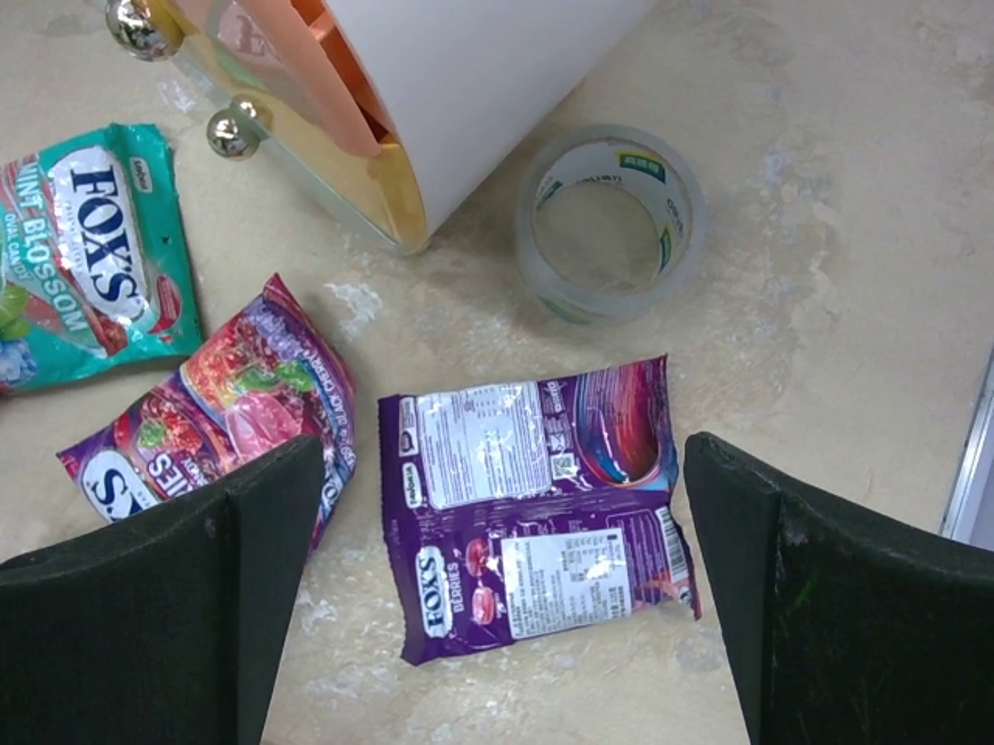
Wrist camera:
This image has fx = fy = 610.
Query: How far is the green packet at pixel [95, 267] from me, looking through this camera, in inches? Number only.
Result: 11.7
Query: The purple snack packet at pixel [530, 526] — how wide is it in reality, in inches? Number only.
Result: 5.8
Query: how far away is the purple snack packet at pixel [530, 526] from the camera in this shot
[inches] Number only.
Result: 11.8
Query: Could you work out the distance between the purple snack packet at pixel [530, 526] and the green packet at pixel [95, 267], in inches? Number only.
Result: 9.8
